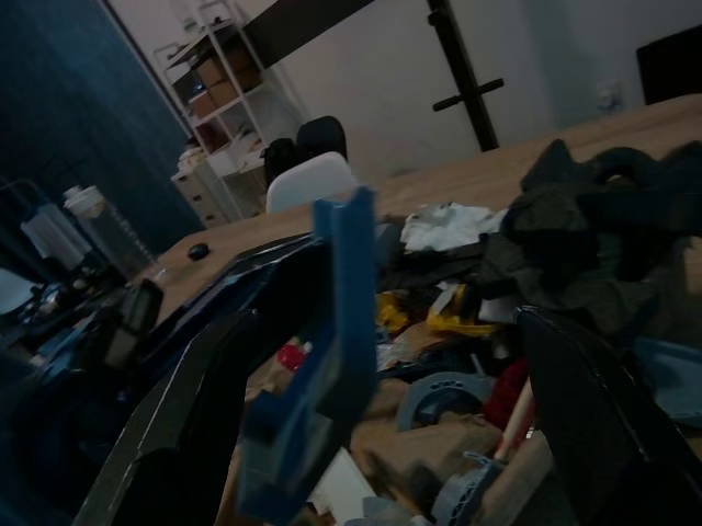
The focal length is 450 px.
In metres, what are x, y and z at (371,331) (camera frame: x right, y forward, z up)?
(0.005, 0.114, -0.020)

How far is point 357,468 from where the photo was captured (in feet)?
0.785

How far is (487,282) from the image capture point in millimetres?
241

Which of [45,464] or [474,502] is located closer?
[45,464]

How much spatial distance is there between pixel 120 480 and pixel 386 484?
0.638 feet

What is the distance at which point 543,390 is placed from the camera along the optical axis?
92 mm

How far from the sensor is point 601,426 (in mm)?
71

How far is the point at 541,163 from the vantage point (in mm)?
247

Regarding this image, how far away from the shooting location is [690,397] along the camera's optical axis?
0.200 metres

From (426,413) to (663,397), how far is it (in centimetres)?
11.4

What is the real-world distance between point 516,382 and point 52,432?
0.202 meters

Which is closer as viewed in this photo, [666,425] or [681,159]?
[666,425]

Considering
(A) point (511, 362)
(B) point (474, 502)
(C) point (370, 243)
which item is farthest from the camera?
(A) point (511, 362)

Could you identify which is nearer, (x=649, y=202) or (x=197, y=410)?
(x=197, y=410)

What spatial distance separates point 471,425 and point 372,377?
13.2 cm

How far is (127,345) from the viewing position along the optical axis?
139 millimetres

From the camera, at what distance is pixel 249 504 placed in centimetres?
12.0

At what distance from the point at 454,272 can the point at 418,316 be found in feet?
0.169

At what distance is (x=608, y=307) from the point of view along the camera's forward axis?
198mm

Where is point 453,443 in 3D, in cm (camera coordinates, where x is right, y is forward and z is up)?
(5.0, 21.4, -9.1)

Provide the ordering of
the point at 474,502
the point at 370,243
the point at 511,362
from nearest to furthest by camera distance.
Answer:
the point at 370,243 → the point at 474,502 → the point at 511,362

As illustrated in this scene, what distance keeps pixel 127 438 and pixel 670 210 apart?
9.24 inches

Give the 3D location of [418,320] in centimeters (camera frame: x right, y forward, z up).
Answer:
(5.0, 32.5, -4.8)
